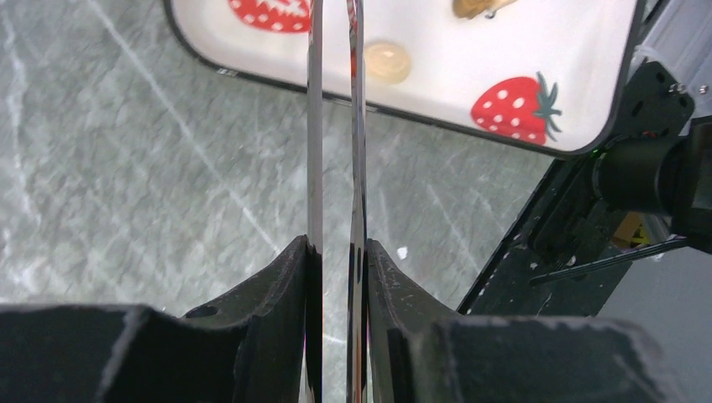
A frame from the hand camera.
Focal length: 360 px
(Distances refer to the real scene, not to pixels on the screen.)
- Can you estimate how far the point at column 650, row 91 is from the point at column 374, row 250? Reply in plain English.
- Looks like 343 millimeters.
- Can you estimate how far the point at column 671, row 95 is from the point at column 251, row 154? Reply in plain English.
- Looks like 372 millimeters.
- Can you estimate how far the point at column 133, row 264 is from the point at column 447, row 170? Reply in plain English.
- Looks like 245 millimeters.
